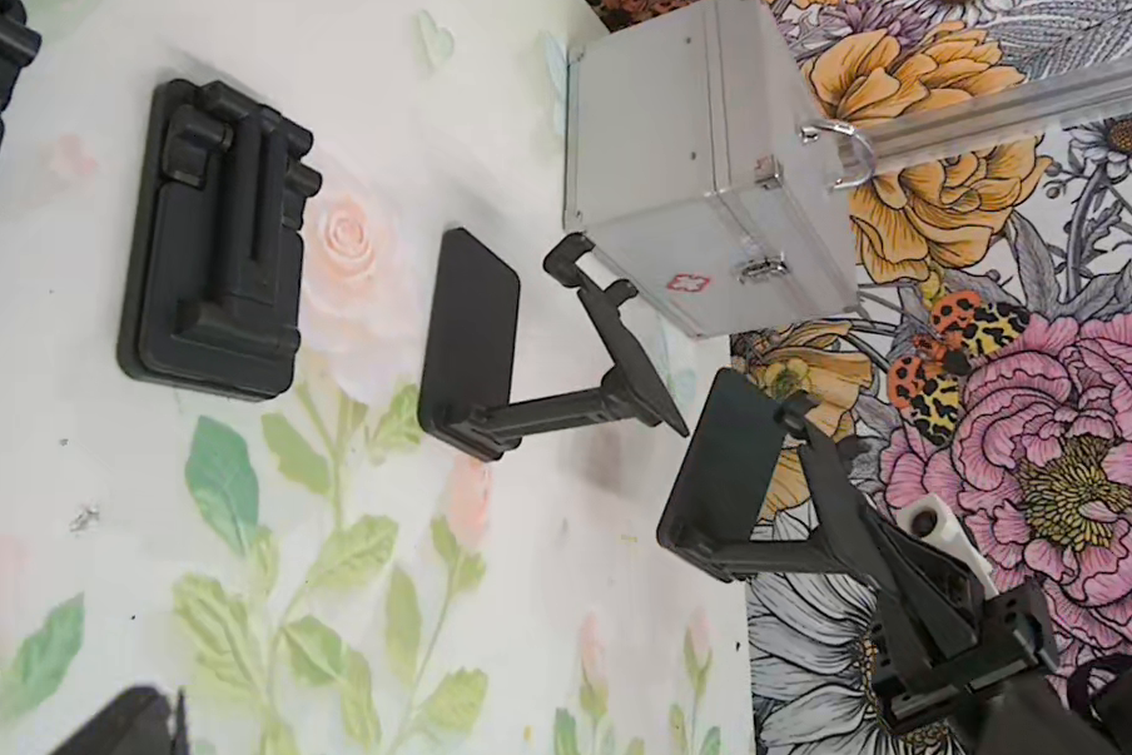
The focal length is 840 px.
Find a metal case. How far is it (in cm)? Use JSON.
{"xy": [711, 182], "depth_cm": 57.7}
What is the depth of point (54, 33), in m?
0.305
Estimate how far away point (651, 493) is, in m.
0.669
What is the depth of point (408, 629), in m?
0.406
